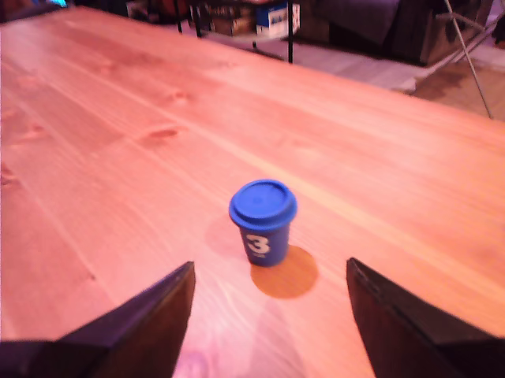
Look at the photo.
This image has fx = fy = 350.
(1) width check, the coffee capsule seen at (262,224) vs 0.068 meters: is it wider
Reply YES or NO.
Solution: NO.
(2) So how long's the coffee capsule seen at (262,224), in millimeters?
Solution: Approx. 48 millimeters.
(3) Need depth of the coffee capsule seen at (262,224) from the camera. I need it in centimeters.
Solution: Approx. 17.7 centimeters.
